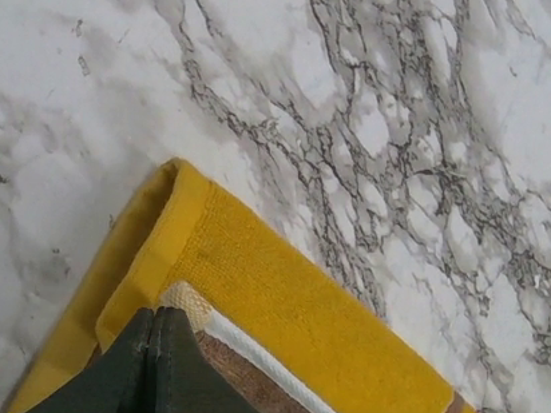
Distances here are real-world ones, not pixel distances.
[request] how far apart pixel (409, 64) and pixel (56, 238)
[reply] roughly 19.9cm
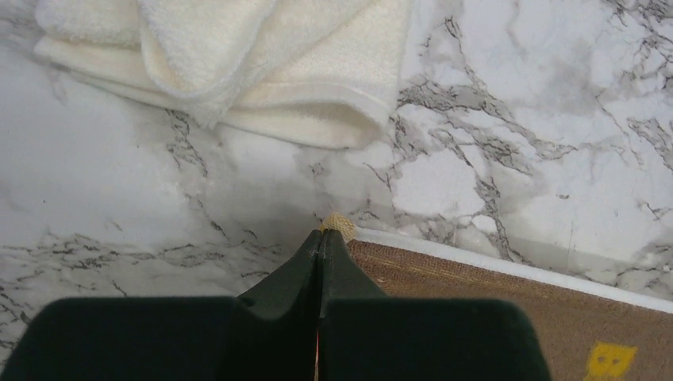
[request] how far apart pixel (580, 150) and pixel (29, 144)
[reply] roughly 30.4cm
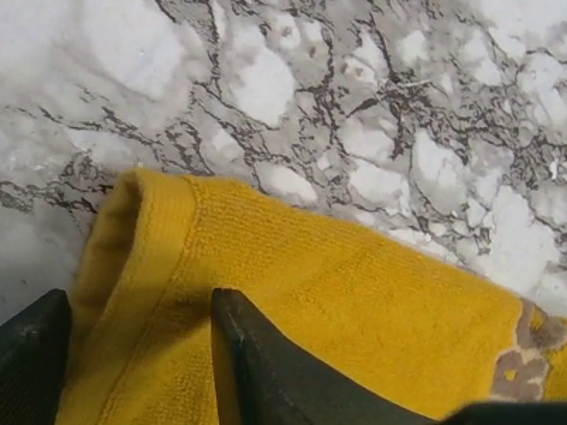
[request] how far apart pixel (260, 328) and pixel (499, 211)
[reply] roughly 18.4cm
